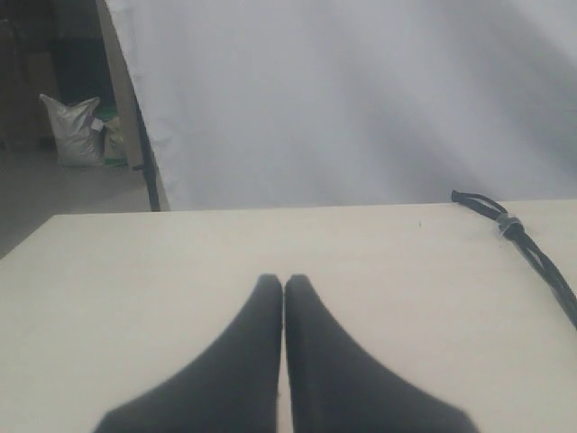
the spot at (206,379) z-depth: 67mm.
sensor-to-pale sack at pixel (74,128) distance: 2787mm.
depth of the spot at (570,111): 919mm.
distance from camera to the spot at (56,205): 2354mm.
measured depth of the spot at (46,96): 2762mm.
